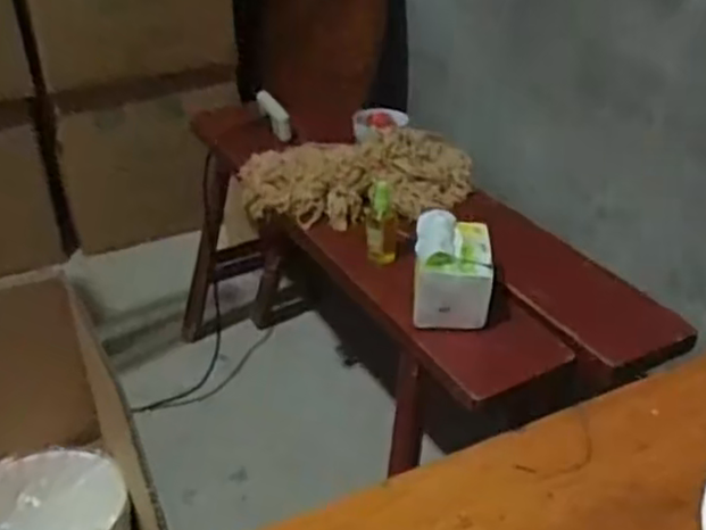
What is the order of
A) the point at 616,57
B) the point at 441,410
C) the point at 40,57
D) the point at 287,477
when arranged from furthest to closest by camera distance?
the point at 40,57 → the point at 287,477 → the point at 616,57 → the point at 441,410

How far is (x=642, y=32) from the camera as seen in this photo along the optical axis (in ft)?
3.691

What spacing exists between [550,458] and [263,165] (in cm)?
86.1

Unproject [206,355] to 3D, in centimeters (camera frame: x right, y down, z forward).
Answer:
(-30.1, 18.6, 161.7)

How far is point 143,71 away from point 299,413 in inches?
39.08

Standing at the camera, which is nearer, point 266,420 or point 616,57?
point 616,57

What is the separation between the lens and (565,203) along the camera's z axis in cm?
136.1

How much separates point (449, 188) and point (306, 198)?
23.3 cm

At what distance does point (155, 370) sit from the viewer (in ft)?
5.173

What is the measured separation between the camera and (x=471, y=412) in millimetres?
898

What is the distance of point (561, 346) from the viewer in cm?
93.7

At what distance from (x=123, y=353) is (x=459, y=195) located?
33.35 inches

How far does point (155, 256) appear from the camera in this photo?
197.3 centimetres

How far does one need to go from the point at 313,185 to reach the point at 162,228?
102.1cm

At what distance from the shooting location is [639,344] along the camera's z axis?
37.19 inches

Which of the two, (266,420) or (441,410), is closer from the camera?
(441,410)

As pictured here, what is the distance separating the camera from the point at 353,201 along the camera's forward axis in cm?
121.1

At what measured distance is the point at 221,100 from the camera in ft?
7.048

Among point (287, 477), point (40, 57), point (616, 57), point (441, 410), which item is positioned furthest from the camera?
point (40, 57)

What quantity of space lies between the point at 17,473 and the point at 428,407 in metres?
0.459

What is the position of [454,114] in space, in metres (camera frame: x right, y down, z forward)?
(0.205, -0.306, 1.567)

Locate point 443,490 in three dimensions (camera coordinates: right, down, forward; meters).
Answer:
(0.059, 0.145, 0.497)

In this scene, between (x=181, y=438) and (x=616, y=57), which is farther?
(x=181, y=438)
